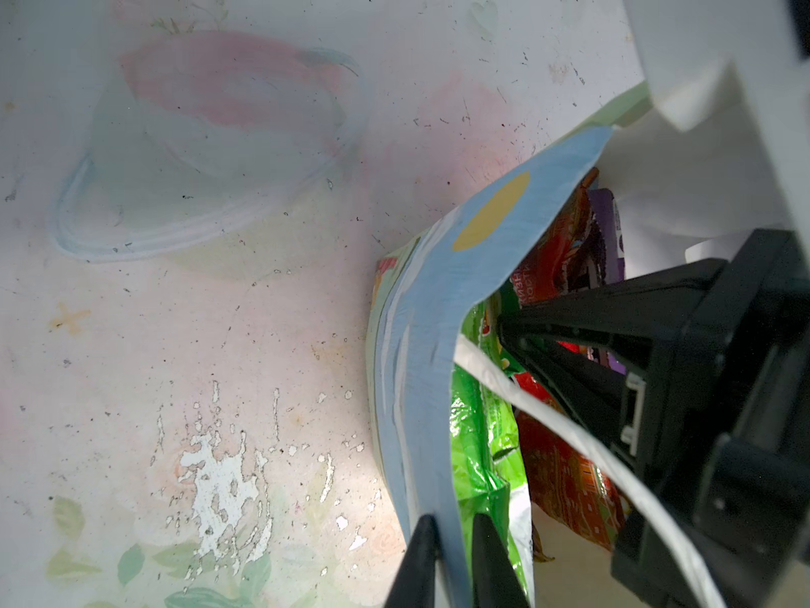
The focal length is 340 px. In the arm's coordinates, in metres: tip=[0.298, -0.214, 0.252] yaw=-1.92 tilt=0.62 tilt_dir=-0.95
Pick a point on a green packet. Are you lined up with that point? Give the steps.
Green packet: pixel (486, 457)
Where the gripper would land if lowered straight down: (453, 519)
Error right in the picture ≈ 0.026 m
Error up in the picture ≈ 0.003 m
Picture right, in the arm's axes = (cos(yaw), sin(yaw)) = (cos(-1.92), sin(-1.92)) = (-0.342, -0.940)
Picture up, in the arm's axes = (-sin(yaw), cos(yaw)) = (0.940, -0.342)
Move = error right × picture right + error up × picture up = 0.026 × (-0.342, -0.940) + 0.003 × (0.940, -0.342) = (-0.006, -0.025) m
Goal = tip + move = (0.298, -0.214) + (-0.006, -0.025) = (0.292, -0.239) m
Length of the move = √((-0.006)² + (-0.025)²) = 0.026 m
Lined up (within 0.02 m)? 0.026 ≥ 0.02, so no
